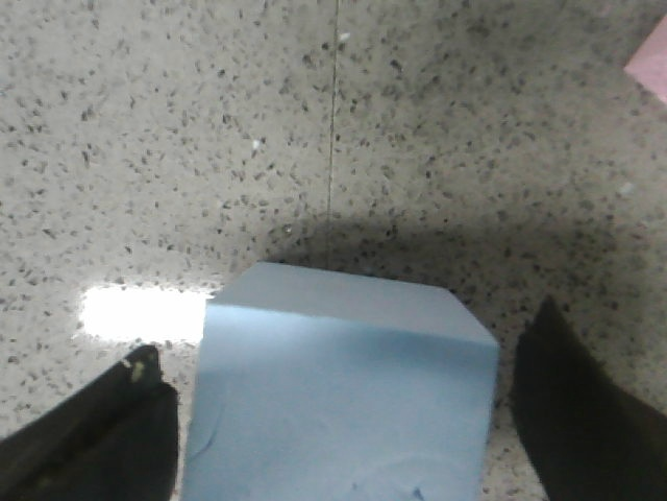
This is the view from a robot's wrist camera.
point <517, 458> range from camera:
160 mm
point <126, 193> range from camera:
159 mm
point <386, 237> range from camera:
157 mm
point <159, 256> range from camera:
160 mm
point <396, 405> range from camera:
100 mm
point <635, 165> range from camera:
153 mm
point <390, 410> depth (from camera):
100 mm
